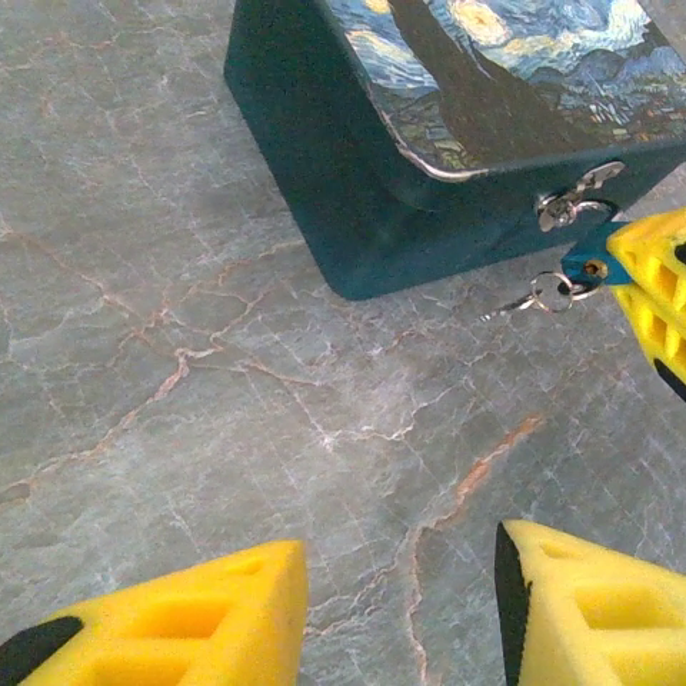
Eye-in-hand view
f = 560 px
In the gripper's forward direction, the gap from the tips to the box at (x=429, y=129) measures 98 mm.
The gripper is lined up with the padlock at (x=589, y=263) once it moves 61 mm to the right and 16 mm up.
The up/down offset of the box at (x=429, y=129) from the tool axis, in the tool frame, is 58 mm up.
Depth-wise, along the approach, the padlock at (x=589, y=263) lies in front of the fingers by 108 mm.
